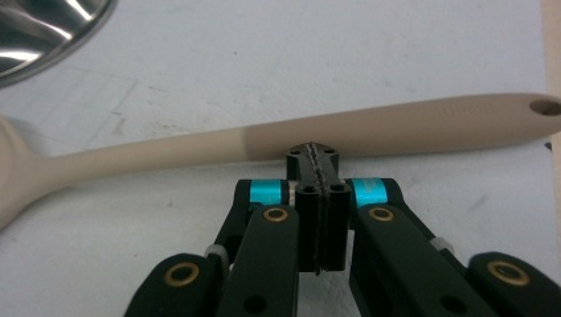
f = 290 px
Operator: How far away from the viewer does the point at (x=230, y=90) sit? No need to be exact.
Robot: Maybe 15 cm.
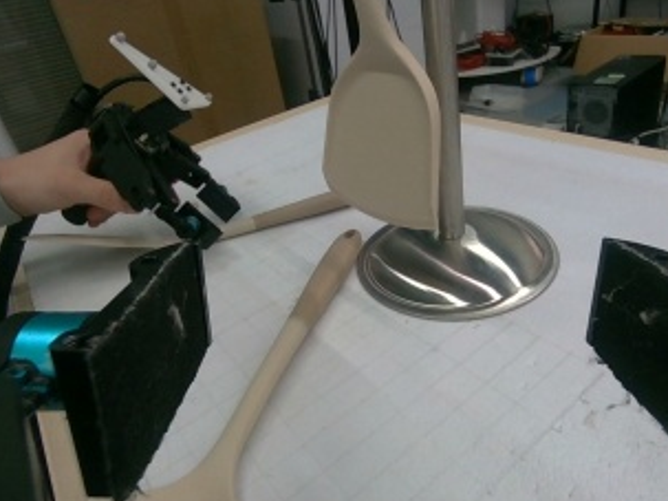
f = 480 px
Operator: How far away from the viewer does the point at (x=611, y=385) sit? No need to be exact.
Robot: Maybe 24 cm.
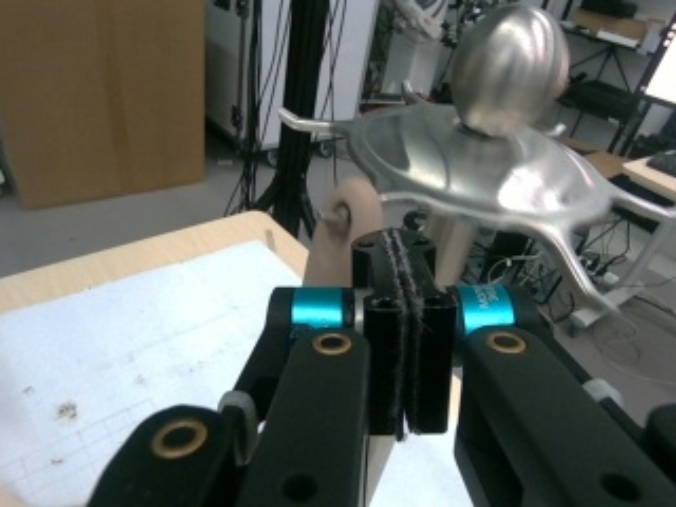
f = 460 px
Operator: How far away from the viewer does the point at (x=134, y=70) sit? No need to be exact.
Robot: Maybe 172 cm.
